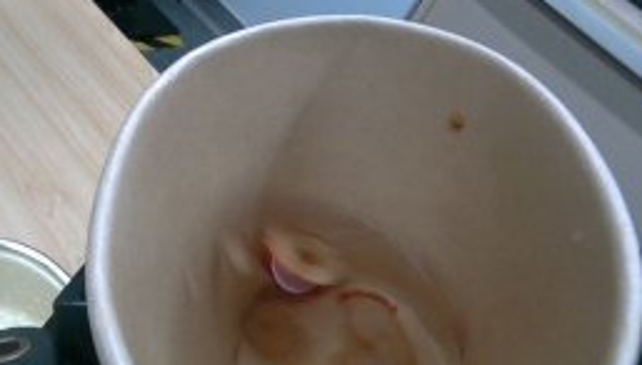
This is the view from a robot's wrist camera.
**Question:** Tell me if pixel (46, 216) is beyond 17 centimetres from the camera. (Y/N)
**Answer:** Y

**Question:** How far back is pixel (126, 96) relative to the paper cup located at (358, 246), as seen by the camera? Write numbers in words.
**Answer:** thirty-six centimetres

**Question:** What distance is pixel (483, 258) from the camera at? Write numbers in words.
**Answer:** eleven centimetres

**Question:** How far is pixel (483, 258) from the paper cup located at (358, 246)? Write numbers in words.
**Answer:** four centimetres

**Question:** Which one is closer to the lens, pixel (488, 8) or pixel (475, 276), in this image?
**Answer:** pixel (475, 276)

